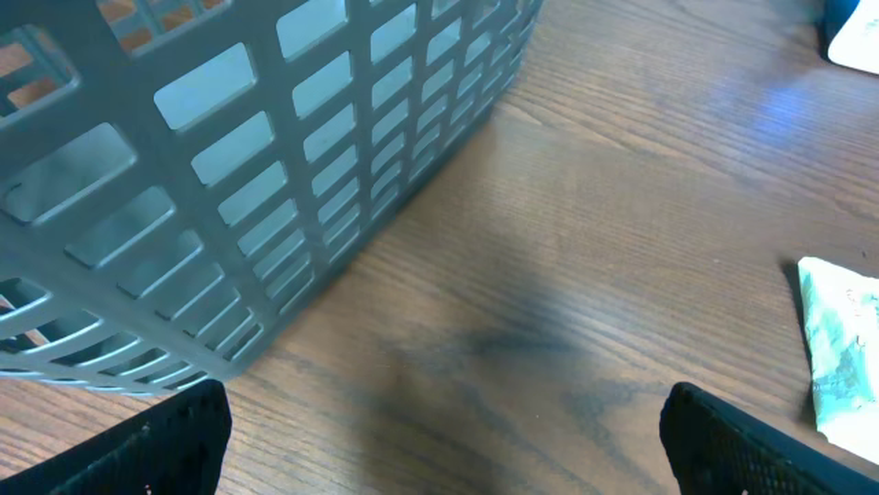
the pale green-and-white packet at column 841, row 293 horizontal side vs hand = Right
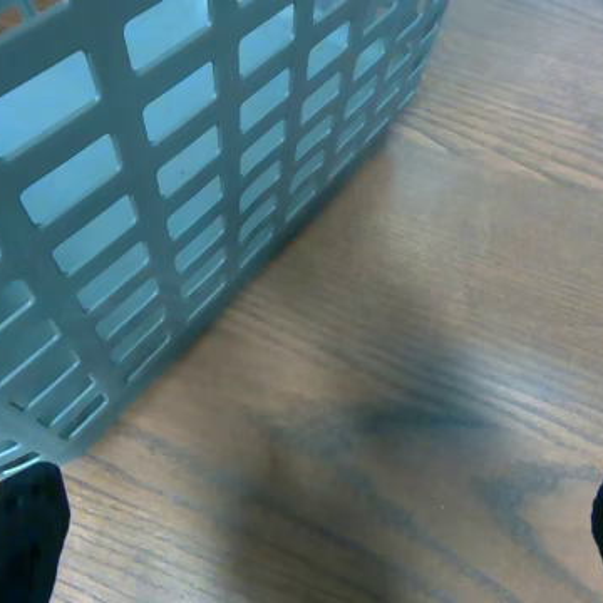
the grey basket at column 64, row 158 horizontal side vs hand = Left
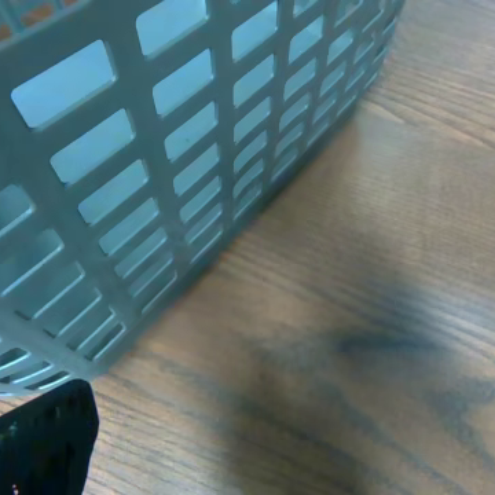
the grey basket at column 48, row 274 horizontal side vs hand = Left
